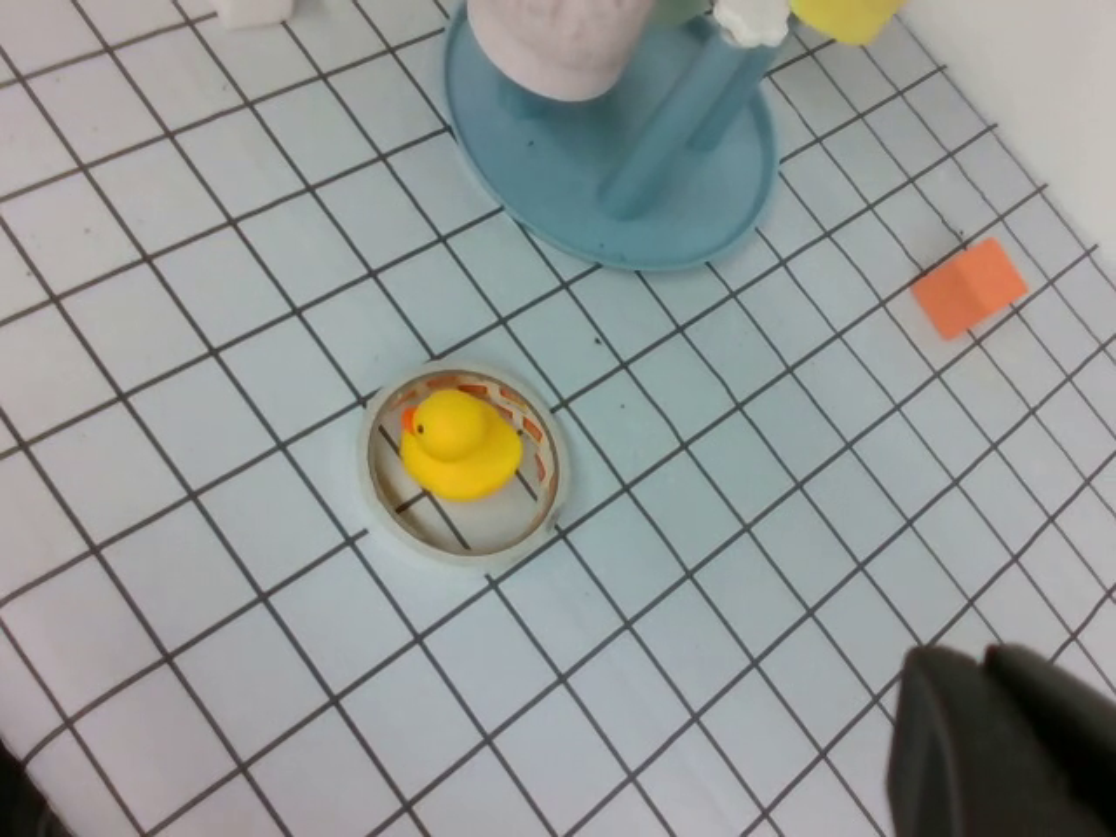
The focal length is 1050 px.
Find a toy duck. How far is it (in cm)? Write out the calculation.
Location: (459, 452)
Edge pixels: (416, 406), (498, 487)
Span in the image = √((498 − 416)² + (487 − 406)²) = 115 px
Actual span ≈ 5.0 cm
Depth = focal length × actual span ÷ span in the image = 1050 × 5.0 ÷ 115 = 45.7 cm
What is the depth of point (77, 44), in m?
0.467
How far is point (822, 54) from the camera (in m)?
0.635
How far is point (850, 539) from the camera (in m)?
0.520
